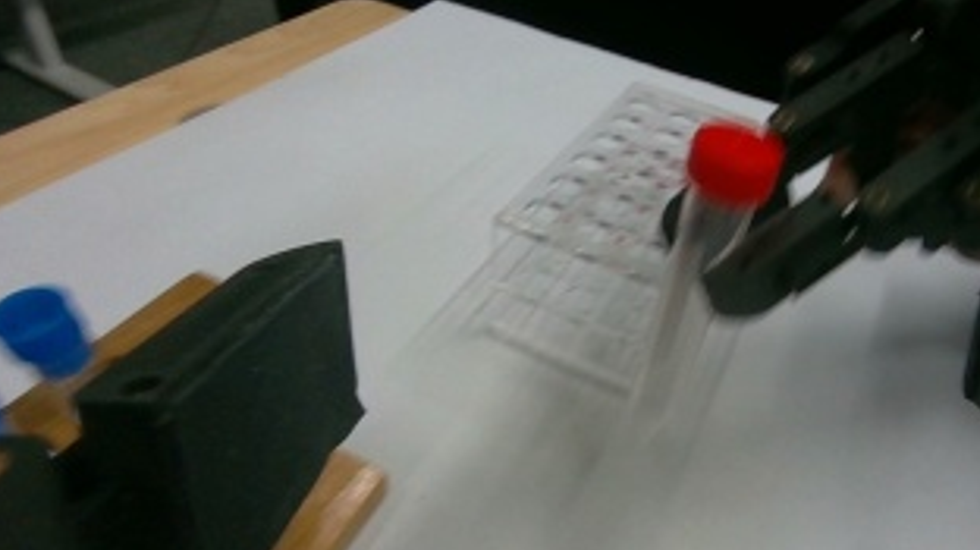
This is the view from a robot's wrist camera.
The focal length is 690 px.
If the blue cap at (36, 322) and the red cap at (736, 152) were accidentally swapped, on which side of the blue cap at (36, 322) would the red cap at (736, 152) then be, left or right? Answer in JSON.
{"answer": "left"}
Setting something down next to the blue cap at (36, 322) but not between the red cap at (736, 152) and the blue cap at (36, 322), which side of the blue cap at (36, 322) should it go, left or right? Answer in JSON.
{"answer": "left"}
